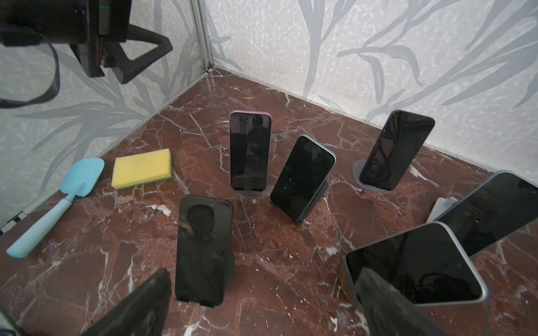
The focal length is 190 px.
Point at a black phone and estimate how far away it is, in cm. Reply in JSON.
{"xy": [204, 247], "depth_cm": 25.3}
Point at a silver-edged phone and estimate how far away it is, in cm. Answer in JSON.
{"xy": [413, 268], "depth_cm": 22.1}
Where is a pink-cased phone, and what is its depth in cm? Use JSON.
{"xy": [250, 148], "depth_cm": 33.6}
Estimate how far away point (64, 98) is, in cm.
41.9
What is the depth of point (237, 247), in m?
0.352
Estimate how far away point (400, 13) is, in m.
0.396
